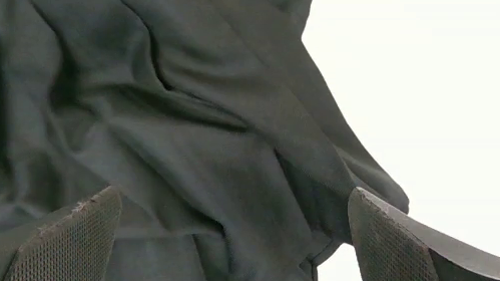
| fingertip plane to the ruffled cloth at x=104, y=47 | 123 millimeters. |
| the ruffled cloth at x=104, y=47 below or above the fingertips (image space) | Above. |
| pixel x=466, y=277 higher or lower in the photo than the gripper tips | Lower. |
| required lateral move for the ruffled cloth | Left. |
